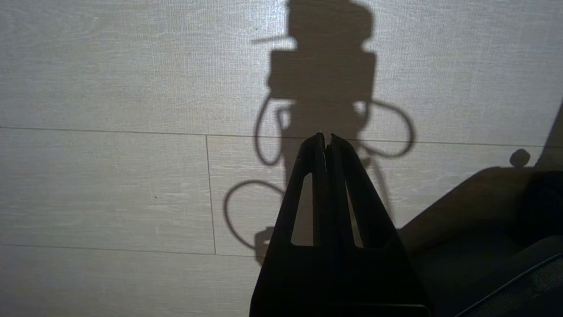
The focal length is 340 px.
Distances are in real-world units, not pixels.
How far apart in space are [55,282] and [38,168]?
0.215m

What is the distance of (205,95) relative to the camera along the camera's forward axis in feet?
1.432

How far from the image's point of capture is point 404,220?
0.484 metres

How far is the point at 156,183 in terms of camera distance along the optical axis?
49.0cm

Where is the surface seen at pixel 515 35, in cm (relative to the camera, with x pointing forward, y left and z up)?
(38.4, -27.7, 14.5)

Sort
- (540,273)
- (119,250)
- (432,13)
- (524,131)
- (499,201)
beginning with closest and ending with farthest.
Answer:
(540,273), (432,13), (524,131), (499,201), (119,250)

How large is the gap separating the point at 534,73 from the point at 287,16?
0.309 meters

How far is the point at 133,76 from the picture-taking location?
0.434 metres

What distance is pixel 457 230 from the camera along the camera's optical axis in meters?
0.483

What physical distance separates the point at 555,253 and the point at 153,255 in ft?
1.695

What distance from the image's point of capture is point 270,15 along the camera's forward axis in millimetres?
396

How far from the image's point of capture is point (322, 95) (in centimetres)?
42.6

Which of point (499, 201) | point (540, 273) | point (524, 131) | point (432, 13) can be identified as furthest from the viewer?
point (499, 201)

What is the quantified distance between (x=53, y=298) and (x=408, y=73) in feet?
2.223

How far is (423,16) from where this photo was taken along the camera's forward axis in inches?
15.12

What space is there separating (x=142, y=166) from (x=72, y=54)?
0.163 metres

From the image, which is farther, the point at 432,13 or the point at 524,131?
the point at 524,131

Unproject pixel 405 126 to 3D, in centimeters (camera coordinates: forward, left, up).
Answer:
(43.3, -16.2, 4.2)

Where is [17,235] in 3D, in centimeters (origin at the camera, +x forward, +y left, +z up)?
(54.8, 41.9, -12.3)

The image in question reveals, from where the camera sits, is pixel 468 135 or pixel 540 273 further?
pixel 468 135

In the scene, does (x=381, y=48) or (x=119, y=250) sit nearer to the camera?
(x=381, y=48)

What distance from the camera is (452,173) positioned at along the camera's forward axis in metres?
0.452

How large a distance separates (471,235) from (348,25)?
1.142 ft
